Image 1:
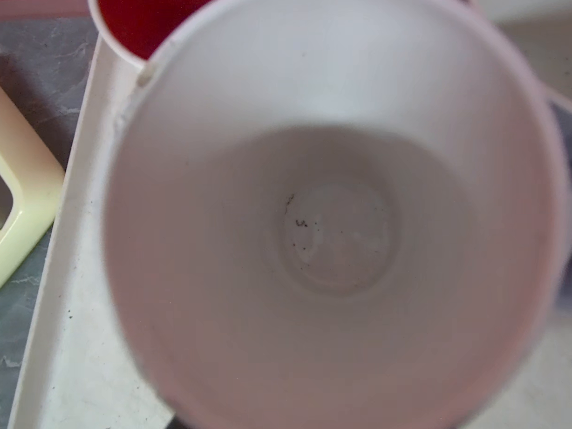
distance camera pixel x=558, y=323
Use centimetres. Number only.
13.0

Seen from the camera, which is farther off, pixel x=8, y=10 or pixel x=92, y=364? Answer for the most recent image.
pixel x=8, y=10

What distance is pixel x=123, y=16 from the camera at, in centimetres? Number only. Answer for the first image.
10.5

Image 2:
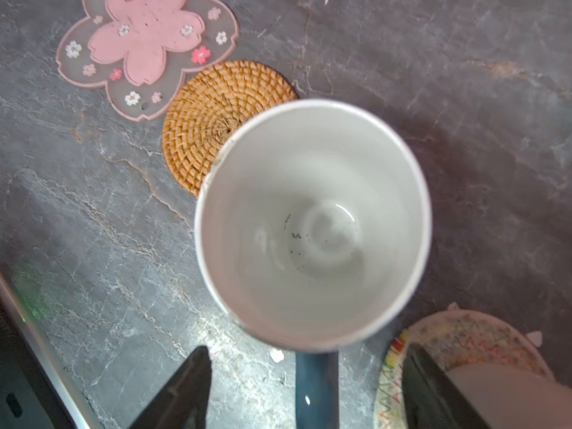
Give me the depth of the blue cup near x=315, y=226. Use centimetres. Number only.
21.2

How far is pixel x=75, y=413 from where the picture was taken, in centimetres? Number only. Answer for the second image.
22.7

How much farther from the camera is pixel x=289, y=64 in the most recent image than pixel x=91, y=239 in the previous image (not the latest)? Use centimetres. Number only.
5.6

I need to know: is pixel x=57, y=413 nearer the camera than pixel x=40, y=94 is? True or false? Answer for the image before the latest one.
True.

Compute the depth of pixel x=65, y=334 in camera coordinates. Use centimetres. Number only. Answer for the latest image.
23.7

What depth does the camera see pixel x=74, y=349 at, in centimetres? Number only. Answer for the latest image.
23.4

